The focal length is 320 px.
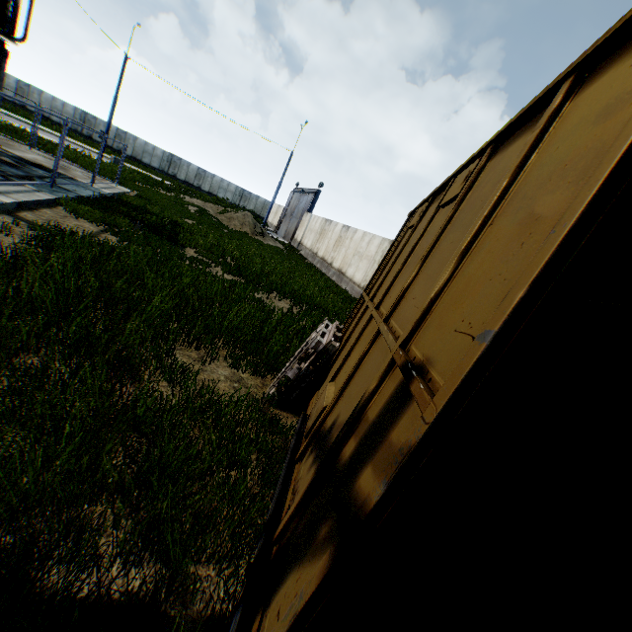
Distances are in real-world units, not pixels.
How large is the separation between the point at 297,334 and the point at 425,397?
6688mm

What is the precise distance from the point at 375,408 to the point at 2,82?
735 inches

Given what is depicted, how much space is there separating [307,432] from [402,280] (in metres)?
1.71

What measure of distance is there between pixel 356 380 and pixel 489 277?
1.48 metres

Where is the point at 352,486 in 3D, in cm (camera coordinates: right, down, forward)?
(16, 77, 143)

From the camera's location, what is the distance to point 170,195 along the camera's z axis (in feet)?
69.5

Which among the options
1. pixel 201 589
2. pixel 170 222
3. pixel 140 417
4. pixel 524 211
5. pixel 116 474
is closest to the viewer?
pixel 524 211

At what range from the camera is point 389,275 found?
4176mm

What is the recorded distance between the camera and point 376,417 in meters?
1.63

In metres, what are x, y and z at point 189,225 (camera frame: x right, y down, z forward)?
(-6.36, -4.53, 15.84)

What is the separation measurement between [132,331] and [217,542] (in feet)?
9.74

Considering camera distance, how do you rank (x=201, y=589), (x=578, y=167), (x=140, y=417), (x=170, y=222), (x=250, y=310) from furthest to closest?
(x=170, y=222), (x=250, y=310), (x=140, y=417), (x=201, y=589), (x=578, y=167)

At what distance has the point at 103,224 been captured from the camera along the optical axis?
9422mm

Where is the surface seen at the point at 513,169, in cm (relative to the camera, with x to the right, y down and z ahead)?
(98, -73, 158)

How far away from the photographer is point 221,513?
8.56 ft

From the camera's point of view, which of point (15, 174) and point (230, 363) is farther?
point (15, 174)

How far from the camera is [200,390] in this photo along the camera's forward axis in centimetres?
412

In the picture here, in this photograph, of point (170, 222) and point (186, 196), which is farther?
point (186, 196)

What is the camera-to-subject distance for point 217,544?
7.86 feet

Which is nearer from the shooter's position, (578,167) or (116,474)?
(578,167)

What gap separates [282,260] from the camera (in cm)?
1884

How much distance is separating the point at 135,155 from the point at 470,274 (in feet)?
184

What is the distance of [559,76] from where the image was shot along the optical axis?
1595mm
